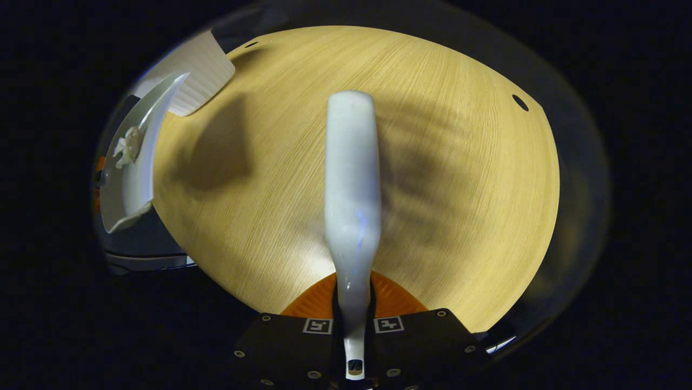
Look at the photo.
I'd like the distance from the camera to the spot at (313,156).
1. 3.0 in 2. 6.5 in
2.
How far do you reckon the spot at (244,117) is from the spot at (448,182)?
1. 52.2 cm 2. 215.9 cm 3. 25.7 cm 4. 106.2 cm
3.
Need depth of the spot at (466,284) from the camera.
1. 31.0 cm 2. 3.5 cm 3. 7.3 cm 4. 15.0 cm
4.
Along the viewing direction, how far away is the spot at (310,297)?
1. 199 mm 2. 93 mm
2.
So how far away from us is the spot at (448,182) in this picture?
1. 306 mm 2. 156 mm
2.
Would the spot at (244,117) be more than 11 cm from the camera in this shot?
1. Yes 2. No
1.
